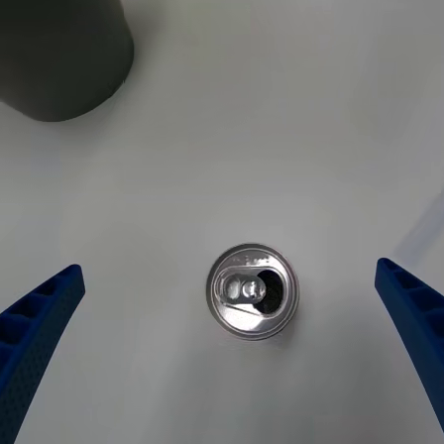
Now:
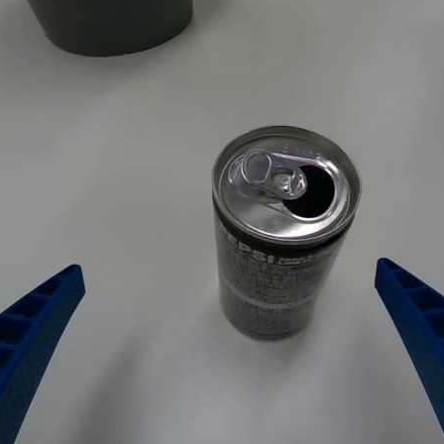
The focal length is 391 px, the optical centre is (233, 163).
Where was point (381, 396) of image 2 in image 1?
[349, 354]
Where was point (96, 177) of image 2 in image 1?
[113, 242]
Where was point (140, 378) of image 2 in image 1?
[195, 383]
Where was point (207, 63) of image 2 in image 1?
[165, 99]
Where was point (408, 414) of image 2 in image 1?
[368, 360]
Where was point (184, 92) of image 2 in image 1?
[155, 137]
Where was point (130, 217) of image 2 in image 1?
[150, 269]
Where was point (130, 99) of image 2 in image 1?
[112, 158]
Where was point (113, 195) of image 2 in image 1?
[131, 254]
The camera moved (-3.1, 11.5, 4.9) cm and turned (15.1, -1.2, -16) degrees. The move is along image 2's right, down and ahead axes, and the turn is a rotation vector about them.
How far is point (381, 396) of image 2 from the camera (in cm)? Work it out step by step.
Match in image 1: (349, 354)
Lens distortion: small
With the camera's turn undone = (349, 354) rotated by (-15.1, 1.2, 16) degrees = (297, 539)
Disparity in y = 539 − 396 = 143 px
Pixels from centre = 539 − 163 = 376 px
Depth = (focal length × move down − pixels from centre × move ahead) / disparity = (391 × 11.5 − 376 × 4.9) / 143 = (4496.5 − 1842.4) / 143 = 2654.1 / 143 = 18.6 cm
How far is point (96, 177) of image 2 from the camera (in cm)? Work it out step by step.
Match in image 1: (113, 242)
Lens distortion: small
With the camera's turn undone = (113, 242) rotated by (-15.1, 1.2, 16) degrees = (79, 316)
Disparity in y = 316 − 177 = 139 px
Pixels from centre = 316 − 163 = 153 px
Depth = (focal length × move down − pixels from centre × move ahead) / disparity = (391 × 11.5 − 153 × 4.9) / 139 = (4496.5 − 749.7) / 139 = 3746.8 / 139 = 27.0 cm
